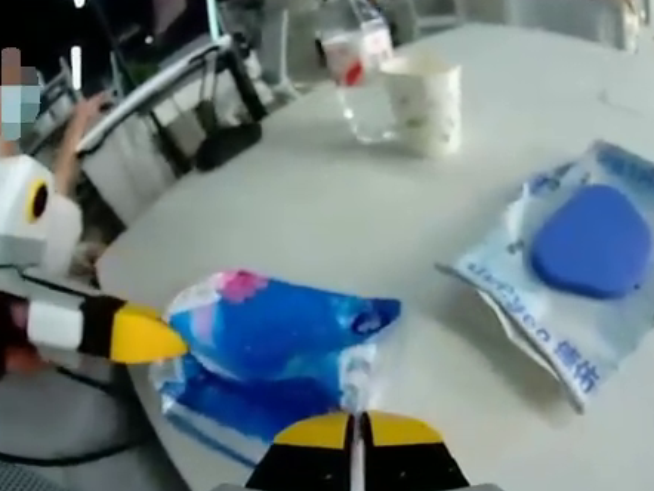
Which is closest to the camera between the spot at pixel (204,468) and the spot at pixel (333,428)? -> spot at pixel (333,428)
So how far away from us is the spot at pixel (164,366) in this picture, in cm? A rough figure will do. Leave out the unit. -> 16
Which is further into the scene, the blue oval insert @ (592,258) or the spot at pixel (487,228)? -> spot at pixel (487,228)
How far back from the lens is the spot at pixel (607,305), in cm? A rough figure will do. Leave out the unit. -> 12
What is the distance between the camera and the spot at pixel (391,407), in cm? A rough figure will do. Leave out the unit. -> 13
